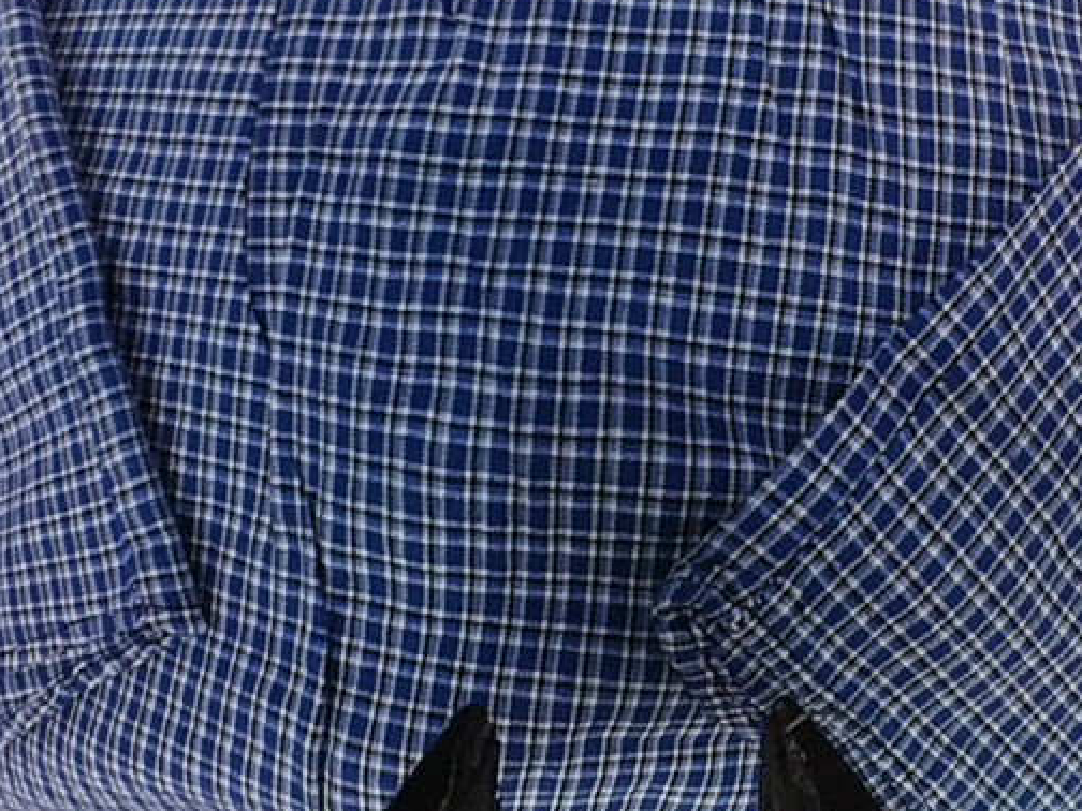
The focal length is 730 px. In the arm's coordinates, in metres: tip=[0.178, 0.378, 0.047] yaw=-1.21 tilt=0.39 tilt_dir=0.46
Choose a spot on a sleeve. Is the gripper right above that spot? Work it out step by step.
Sleeve: at (992, 567)
Spot straight below the gripper: (633, 646)
Error right in the image ≈ 0.067 m
Error up in the image ≈ 0.011 m
Image right, in the arm's axes = (cos(yaw), sin(yaw)) = (cos(-1.21), sin(-1.21)) = (0.353, -0.936)
Image up, in the arm's axes = (-sin(yaw), cos(yaw)) = (0.936, 0.353)
Move = error right × image right + error up × image up = 0.067 × (0.353, -0.936) + 0.011 × (0.936, 0.353) = (0.034, -0.059) m
Goal = tip + move = (0.178, 0.378) + (0.034, -0.059) = (0.212, 0.319) m
Length of the move = √(0.034² + (-0.059)²) = 0.068 m
Lined up (within 0.02 m)? 0.068 ≥ 0.02, so no
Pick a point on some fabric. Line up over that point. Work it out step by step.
Fabric: at (668, 292)
Spot straight below the gripper: (633, 646)
Error right in the image ≈ 0.006 m
Error up in the image ≈ 0.062 m
Image right, in the arm's axes = (cos(yaw), sin(yaw)) = (cos(-1.21), sin(-1.21)) = (0.353, -0.936)
Image up, in the arm's axes = (-sin(yaw), cos(yaw)) = (0.936, 0.353)
Move = error right × image right + error up × image up = 0.006 × (0.353, -0.936) + 0.062 × (0.936, 0.353) = (0.060, 0.016) m
Goal = tip + move = (0.178, 0.378) + (0.060, 0.016) = (0.238, 0.394) m
Length of the move = √(0.060² + 0.016²) = 0.062 m
Lined up to begin with (within 0.02 m)? 0.062 ≥ 0.02, so no
